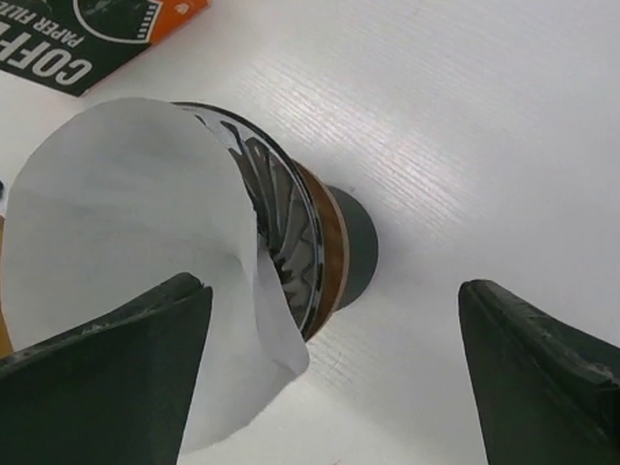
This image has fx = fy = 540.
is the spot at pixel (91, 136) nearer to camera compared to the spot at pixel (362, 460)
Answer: yep
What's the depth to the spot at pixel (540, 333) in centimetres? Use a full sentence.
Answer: Seen from the camera, the spot at pixel (540, 333) lies at a depth of 9.5 centimeters.
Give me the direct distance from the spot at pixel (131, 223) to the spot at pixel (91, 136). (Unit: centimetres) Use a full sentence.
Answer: Measured in 3D, the distance from the spot at pixel (131, 223) to the spot at pixel (91, 136) is 3.5 centimeters.
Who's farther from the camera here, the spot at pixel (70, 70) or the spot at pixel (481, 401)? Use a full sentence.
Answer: Ranking the spot at pixel (70, 70) and the spot at pixel (481, 401) by depth, the farther comes out as the spot at pixel (70, 70).
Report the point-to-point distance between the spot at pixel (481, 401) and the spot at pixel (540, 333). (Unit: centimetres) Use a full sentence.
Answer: Between the spot at pixel (481, 401) and the spot at pixel (540, 333), the distance is 3.9 centimeters.
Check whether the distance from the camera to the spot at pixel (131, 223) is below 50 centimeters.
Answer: yep
